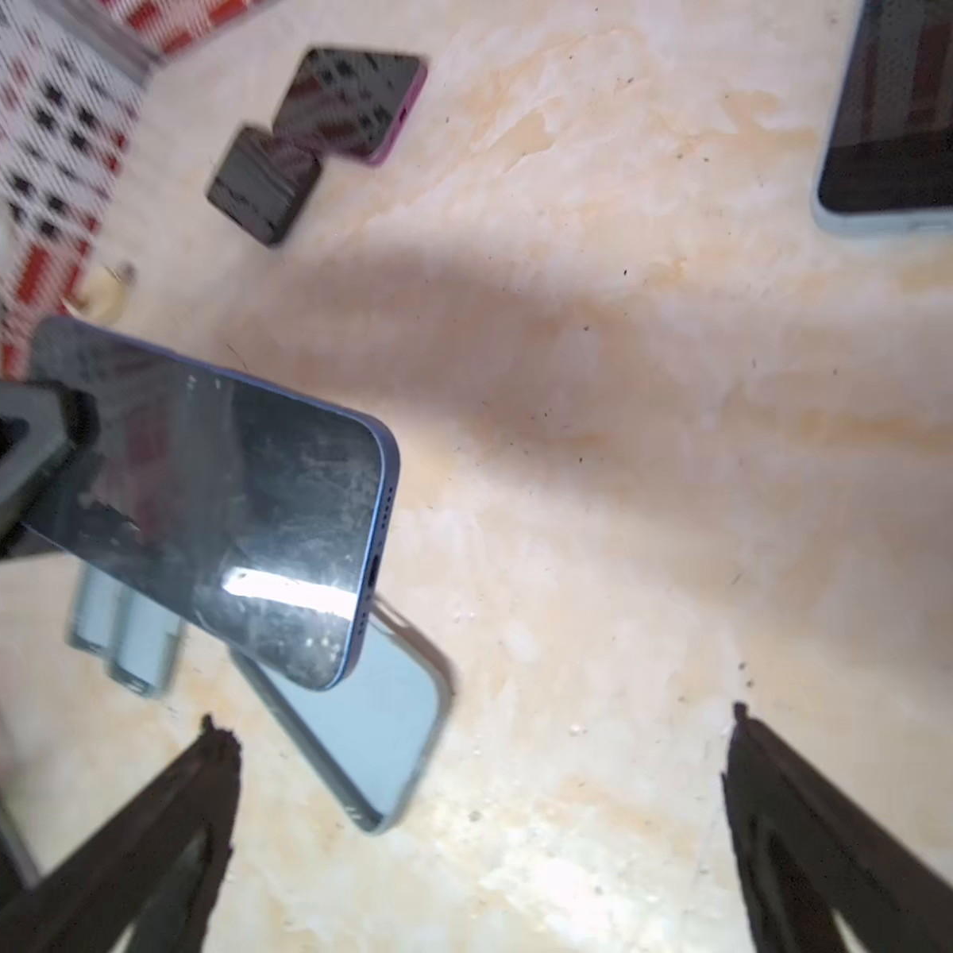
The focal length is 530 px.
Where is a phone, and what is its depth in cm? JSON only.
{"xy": [352, 94], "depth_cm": 37.5}
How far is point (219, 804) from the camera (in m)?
0.089
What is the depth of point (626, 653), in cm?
20.0
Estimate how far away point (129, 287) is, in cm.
53.8
